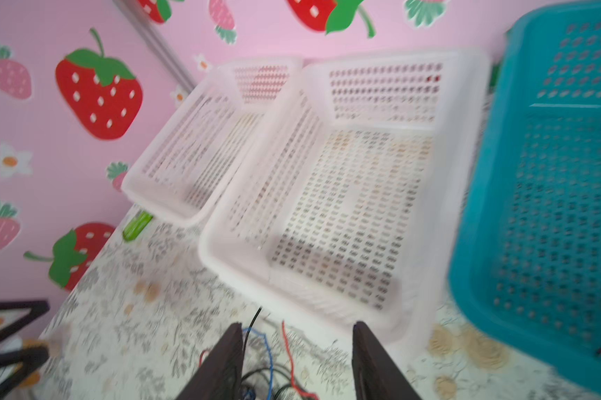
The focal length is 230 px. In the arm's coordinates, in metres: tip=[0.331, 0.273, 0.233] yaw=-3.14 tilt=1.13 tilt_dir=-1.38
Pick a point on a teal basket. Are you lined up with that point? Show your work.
Teal basket: at (544, 265)
Where the gripper would land, going straight down: (368, 365)
Offset right in the image ≈ 0.189 m
Offset up in the image ≈ 0.075 m
Image right, in the arm's axes = (cos(yaw), sin(yaw)) = (cos(-3.14), sin(-3.14)) = (-1.000, -0.002)
Image up, in the arm's axes = (-sin(yaw), cos(yaw)) = (0.002, -1.000)
Move = offset right × image right + offset up × image up = 0.189 × (-1.000, -0.002) + 0.075 × (0.002, -1.000) = (-0.189, -0.075) m
Target = tip + move = (0.331, 0.273) + (-0.189, -0.075) = (0.142, 0.198) m
Distance to move = √((-0.189)² + (-0.075)²) = 0.203 m
Lined up (within 0.02 m)? 0.203 ≥ 0.02, so no
